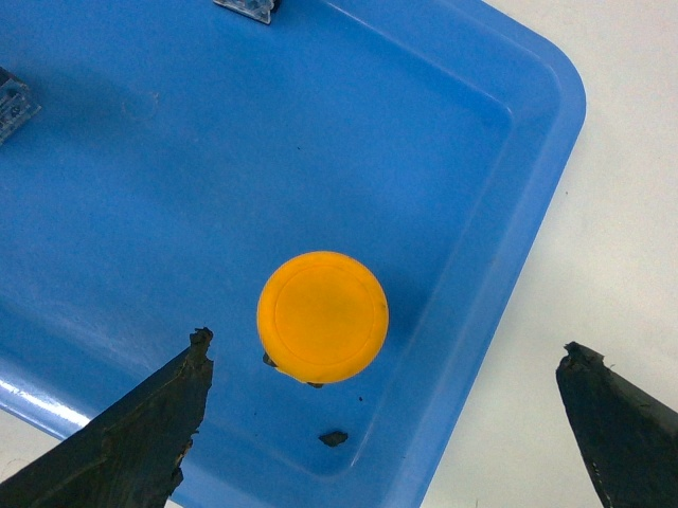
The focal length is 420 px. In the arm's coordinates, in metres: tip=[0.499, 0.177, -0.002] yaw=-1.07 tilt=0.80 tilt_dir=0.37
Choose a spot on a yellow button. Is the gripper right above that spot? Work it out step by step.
Yellow button: at (322, 315)
Spot straight below the gripper: (369, 361)
Gap right in the image ≈ -0.014 m
Gap up in the image ≈ 0.012 m
Image right, in the arm's axes = (cos(yaw), sin(yaw)) = (cos(-1.07), sin(-1.07)) = (0.480, -0.877)
Image up, in the arm's axes = (-sin(yaw), cos(yaw)) = (0.877, 0.480)
Move = gap right × image right + gap up × image up = -0.014 × (0.480, -0.877) + 0.012 × (0.877, 0.480) = (0.004, 0.018) m
Target = tip + move = (0.499, 0.177) + (0.004, 0.018) = (0.503, 0.195) m
Distance to move = √(0.004² + 0.018²) = 0.018 m
Lined up (within 0.02 m)? 0.018 < 0.02, so yes
